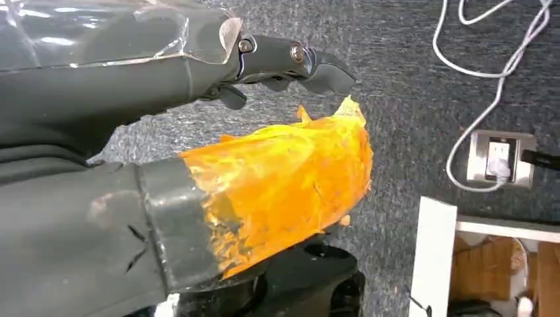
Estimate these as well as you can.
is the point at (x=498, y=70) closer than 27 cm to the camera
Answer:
no
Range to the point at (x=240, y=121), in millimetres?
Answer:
about 694 mm
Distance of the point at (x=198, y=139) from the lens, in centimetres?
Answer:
about 71.8 cm
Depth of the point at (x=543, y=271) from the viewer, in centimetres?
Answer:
about 50.0 cm
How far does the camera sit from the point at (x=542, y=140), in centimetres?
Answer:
about 55.6 cm
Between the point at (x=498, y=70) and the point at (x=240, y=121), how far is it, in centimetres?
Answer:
about 56.2 cm
